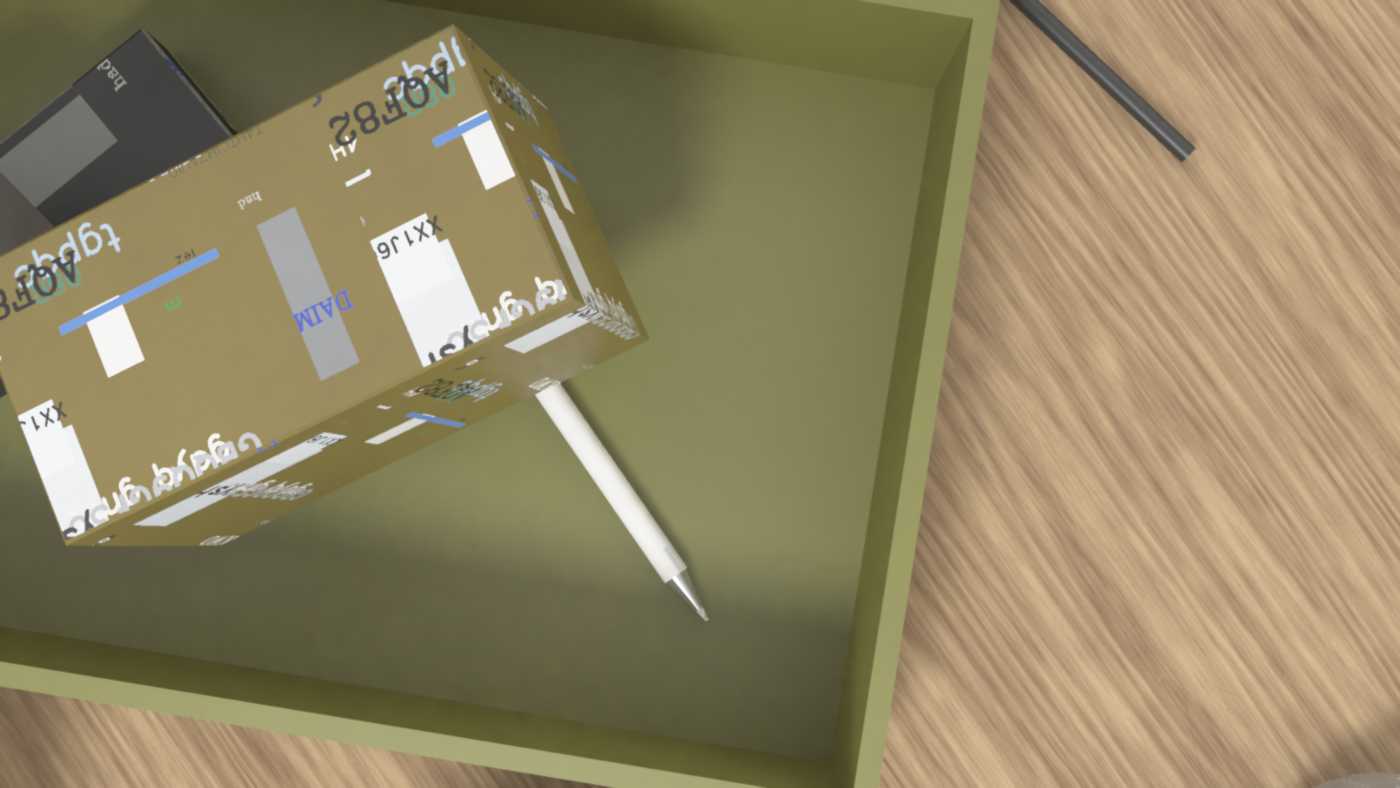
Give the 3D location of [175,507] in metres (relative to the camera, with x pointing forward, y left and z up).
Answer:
(0.412, 0.117, -0.025)

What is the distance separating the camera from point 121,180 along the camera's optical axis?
1.606 ft

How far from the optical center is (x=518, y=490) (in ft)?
1.675

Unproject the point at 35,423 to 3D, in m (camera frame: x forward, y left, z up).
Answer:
(0.405, 0.145, -0.006)

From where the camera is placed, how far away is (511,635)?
1.666 ft

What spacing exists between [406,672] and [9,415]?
0.131 metres

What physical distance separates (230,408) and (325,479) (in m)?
0.060

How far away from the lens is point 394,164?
39.5 centimetres

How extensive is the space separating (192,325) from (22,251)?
0.044 metres

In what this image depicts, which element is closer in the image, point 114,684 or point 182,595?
point 114,684

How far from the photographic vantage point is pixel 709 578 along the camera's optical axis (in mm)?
509

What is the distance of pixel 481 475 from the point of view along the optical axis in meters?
0.511

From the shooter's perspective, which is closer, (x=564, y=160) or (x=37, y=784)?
(x=564, y=160)

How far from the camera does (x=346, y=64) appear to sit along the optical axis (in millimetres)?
519

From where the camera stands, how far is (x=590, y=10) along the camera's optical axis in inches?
19.51

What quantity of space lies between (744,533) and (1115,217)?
0.136m

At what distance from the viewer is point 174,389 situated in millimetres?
400

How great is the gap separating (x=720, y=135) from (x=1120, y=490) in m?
0.149

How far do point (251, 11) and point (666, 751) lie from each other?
23.5cm

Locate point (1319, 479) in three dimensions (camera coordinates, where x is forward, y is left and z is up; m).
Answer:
(0.514, -0.172, -0.024)

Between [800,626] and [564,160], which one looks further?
[800,626]
